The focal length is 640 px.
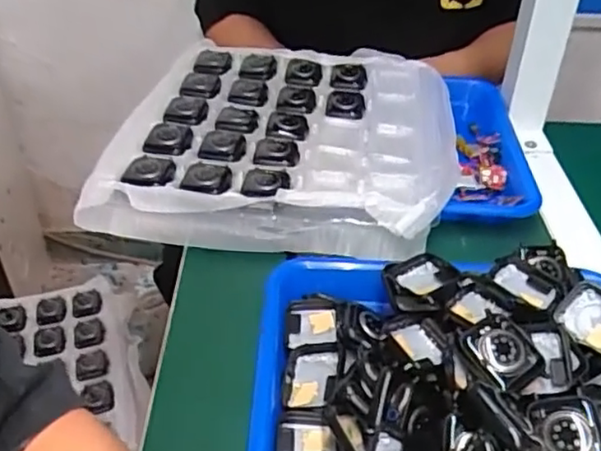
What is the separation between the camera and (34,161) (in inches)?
55.29

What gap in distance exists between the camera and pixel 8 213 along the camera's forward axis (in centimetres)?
131.1

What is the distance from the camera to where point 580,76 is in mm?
1297

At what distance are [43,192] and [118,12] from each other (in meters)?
0.461

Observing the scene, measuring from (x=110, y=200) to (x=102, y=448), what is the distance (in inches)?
8.74

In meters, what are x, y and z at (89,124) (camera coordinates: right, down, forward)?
(-0.456, -0.217, 1.386)

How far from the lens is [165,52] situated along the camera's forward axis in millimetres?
1254

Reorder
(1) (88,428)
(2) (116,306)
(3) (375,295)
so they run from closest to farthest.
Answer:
1. (1) (88,428)
2. (3) (375,295)
3. (2) (116,306)

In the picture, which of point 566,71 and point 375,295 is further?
point 566,71

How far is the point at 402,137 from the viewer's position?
0.599 m

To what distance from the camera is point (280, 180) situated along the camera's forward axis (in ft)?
1.705

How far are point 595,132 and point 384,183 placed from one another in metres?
0.333

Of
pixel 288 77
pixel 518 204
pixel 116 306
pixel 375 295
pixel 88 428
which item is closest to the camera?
pixel 88 428

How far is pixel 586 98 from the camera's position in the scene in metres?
1.358

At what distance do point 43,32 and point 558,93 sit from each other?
1.066 meters

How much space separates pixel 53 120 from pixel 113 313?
70.4 centimetres

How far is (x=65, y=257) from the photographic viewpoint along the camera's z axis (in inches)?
60.40

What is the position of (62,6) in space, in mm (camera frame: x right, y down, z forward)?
(-469, -430, 1265)

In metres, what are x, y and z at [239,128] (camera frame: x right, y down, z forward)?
(-0.056, -0.089, 0.590)

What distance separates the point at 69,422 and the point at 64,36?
1.139m

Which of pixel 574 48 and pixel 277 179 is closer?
pixel 277 179

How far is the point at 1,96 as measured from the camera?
1.241 m
